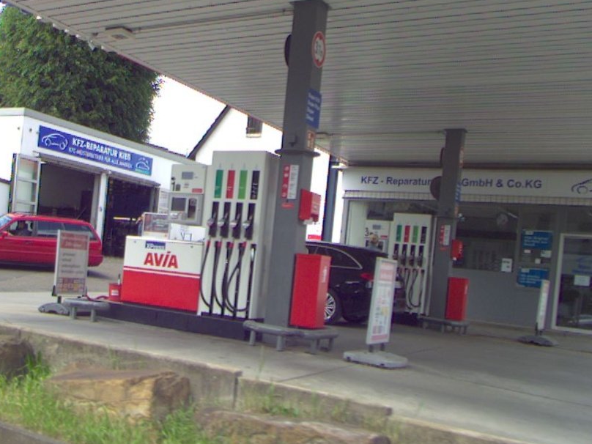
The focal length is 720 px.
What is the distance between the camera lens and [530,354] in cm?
1183

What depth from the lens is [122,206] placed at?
34.9 metres

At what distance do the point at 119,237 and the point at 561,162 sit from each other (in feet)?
76.6

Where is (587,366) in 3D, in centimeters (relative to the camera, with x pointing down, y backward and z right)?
(200, -1112, 405)

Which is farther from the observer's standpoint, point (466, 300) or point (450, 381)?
point (466, 300)

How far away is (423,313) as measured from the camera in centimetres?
1520

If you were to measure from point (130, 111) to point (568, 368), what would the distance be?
3157 centimetres

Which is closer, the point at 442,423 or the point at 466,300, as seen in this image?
the point at 442,423

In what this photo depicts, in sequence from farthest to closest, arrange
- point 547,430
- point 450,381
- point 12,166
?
point 12,166, point 450,381, point 547,430

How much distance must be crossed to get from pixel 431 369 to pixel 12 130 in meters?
19.4

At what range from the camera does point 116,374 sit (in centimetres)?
487

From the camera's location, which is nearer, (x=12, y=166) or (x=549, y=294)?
(x=549, y=294)

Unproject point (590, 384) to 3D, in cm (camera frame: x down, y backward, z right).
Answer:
(180, -887, 327)

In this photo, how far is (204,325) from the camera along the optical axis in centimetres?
865

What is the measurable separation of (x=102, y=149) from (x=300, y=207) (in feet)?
65.7

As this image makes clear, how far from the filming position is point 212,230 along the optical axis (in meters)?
8.80

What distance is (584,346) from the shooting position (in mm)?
15438

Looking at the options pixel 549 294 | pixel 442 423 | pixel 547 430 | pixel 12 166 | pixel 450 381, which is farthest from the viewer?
pixel 12 166

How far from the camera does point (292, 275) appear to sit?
848 centimetres

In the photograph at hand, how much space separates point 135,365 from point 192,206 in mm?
4168

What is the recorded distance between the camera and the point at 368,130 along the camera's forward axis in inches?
628

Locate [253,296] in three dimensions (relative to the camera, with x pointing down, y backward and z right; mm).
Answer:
(835, -8457, -516)

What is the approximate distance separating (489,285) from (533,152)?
3326 mm
